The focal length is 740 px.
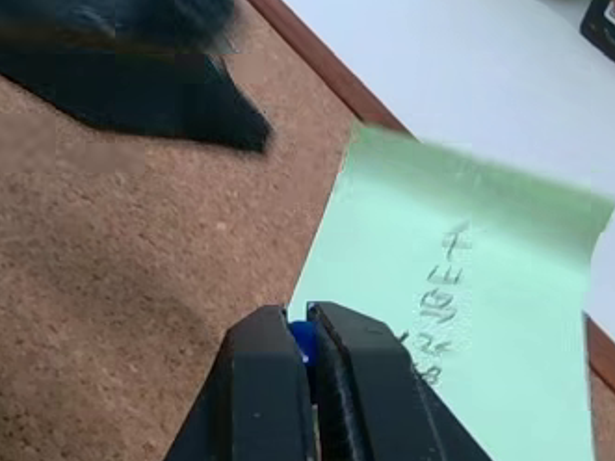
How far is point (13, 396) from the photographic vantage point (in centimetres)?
18.2

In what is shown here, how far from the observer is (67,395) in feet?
0.618

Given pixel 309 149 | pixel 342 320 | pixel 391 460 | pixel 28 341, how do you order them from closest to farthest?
pixel 391 460
pixel 342 320
pixel 28 341
pixel 309 149

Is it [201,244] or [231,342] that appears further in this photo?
[201,244]

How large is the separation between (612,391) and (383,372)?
0.233m

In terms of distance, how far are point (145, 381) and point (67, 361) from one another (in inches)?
0.89

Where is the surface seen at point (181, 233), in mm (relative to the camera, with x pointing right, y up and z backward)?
(-44, -1, -248)

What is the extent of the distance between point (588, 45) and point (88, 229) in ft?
1.562

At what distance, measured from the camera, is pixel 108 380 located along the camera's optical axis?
19.7 centimetres

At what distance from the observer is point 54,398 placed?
0.186m

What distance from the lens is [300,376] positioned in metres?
0.076

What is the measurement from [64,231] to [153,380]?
0.198ft

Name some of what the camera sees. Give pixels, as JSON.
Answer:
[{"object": "pushpins", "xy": [298, 342]}]

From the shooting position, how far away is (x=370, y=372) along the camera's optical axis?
77 millimetres

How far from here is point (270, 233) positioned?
0.266m

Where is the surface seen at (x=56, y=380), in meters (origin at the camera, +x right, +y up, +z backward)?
(-0.068, -0.041, -0.190)

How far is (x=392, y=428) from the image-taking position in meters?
0.070

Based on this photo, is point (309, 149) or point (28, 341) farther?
point (309, 149)
